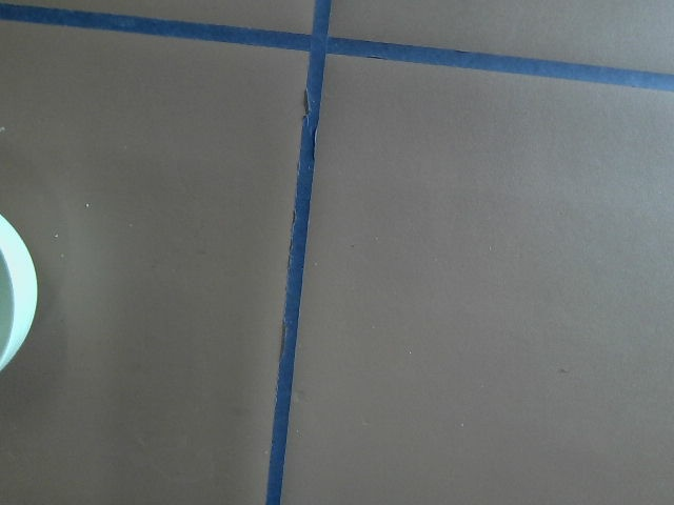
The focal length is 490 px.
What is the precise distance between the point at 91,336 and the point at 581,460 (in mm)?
340

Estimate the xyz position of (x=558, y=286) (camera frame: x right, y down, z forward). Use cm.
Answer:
(14.4, 2.3, 31.9)

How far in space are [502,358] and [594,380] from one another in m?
0.064

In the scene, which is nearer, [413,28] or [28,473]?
[413,28]

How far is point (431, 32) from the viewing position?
30.2 centimetres

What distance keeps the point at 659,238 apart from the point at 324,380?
0.238 meters

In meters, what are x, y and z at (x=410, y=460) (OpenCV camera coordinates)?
(0.049, 0.142, 0.331)

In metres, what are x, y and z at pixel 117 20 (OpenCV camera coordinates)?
(-0.136, -0.142, 0.300)

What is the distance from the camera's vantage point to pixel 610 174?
1.023 feet

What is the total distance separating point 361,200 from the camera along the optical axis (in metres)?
0.312

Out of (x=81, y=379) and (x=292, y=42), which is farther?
(x=81, y=379)

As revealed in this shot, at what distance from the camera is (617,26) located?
0.302 m

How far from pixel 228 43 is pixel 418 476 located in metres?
0.309

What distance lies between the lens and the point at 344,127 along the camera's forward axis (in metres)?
0.307

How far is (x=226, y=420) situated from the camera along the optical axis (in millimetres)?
327

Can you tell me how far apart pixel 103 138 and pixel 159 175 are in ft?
0.136

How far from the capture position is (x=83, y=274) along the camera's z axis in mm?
316

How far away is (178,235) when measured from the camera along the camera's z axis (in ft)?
1.030

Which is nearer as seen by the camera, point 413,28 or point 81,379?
point 413,28

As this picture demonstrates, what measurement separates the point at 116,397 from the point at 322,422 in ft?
0.456

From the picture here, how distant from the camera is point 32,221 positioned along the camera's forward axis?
1.025 feet
